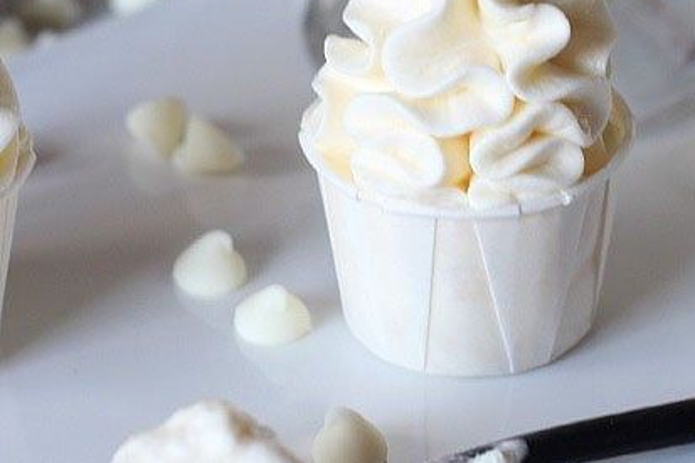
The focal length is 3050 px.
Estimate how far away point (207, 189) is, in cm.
48.1
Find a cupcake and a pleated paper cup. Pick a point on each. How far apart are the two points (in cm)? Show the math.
Cupcake: pixel (468, 133), depth ≈ 42.4 cm
Pleated paper cup: pixel (473, 275), depth ≈ 42.9 cm
Gap in the image plane ≈ 2.0 cm
Depth gap = 42.9 − 42.4 = 0.5 cm
Distance = √(gap in the image plane² + depth gap²) = √(2.0² + 0.5²) = 2.1 cm
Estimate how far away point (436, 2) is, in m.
0.42
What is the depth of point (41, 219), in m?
0.47
